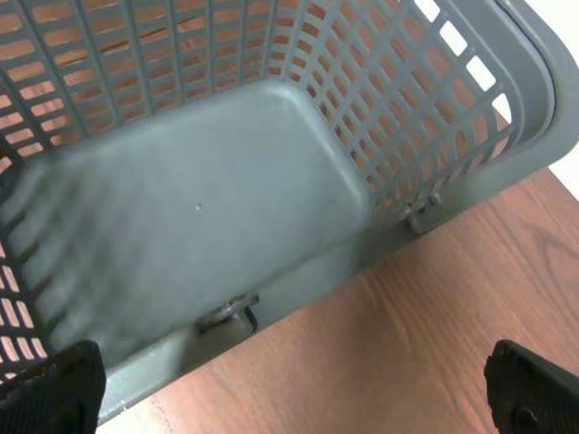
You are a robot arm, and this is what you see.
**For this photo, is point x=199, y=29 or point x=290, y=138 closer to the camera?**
Point x=199, y=29.

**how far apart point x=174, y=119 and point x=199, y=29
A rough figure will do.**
0.12 m.

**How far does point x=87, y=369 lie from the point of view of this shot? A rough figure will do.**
0.09 m.

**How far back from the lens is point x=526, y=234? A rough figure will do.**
0.55 m.

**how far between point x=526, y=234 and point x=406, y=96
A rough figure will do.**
0.30 m.

